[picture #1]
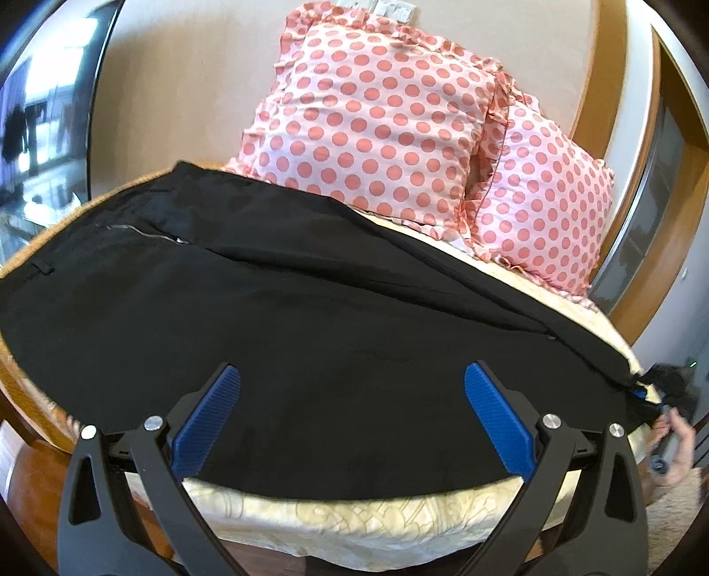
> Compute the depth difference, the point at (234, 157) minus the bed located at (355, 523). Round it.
18 in.
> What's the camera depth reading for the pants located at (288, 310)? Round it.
8 in.
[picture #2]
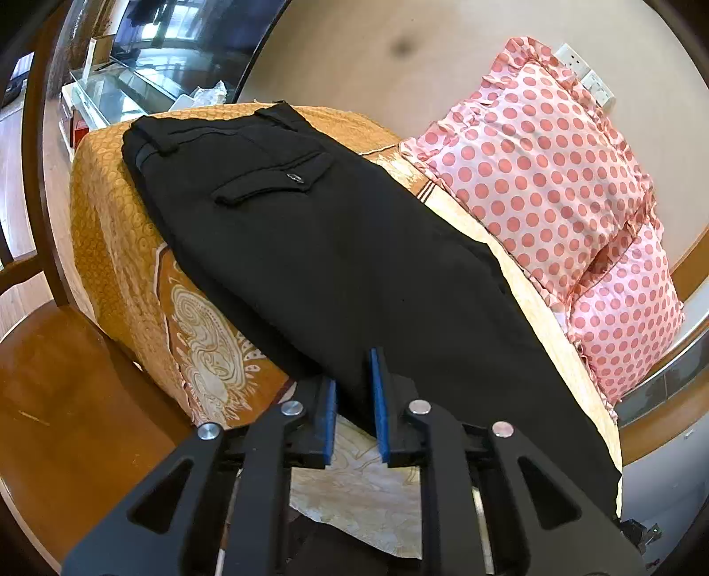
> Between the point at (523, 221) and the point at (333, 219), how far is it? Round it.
17 in.
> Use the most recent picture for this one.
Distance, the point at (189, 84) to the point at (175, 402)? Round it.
32 in.
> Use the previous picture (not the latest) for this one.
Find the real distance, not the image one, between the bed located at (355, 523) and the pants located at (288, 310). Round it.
6 in.
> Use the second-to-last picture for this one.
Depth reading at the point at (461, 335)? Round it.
10 in.
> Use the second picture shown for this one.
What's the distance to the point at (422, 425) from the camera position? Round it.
3 in.
